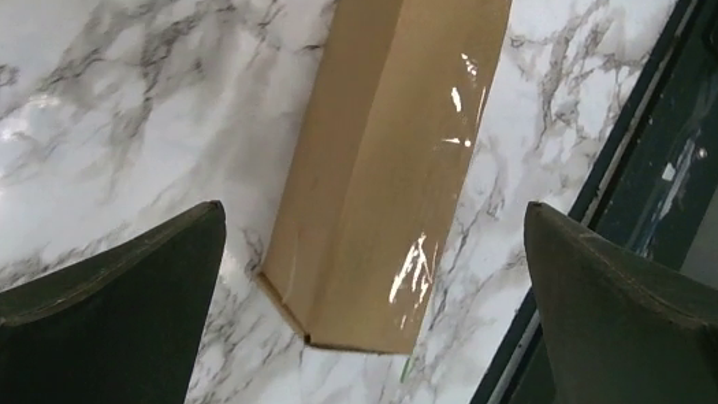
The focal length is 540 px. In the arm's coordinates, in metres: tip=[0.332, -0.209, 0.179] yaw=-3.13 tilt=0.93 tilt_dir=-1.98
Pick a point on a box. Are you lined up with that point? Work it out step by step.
Box: at (391, 156)
Going straight down, the gripper lands at: (239, 168)
Error right in the picture ≈ 0.044 m
Error up in the picture ≈ 0.010 m
Picture right, in the arm's axes = (cos(yaw), sin(yaw)) = (cos(-3.13), sin(-3.13)) = (-1.000, -0.012)
Picture up, in the arm's axes = (-sin(yaw), cos(yaw)) = (0.012, -1.000)
Move = error right × picture right + error up × picture up = 0.044 × (-1.000, -0.012) + 0.010 × (0.012, -1.000) = (-0.044, -0.011) m
Target = tip + move = (0.332, -0.209) + (-0.044, -0.011) = (0.288, -0.220) m
Length of the move = √((-0.044)² + (-0.011)²) = 0.045 m
Lined up (within 0.02 m)? 0.045 ≥ 0.02, so no
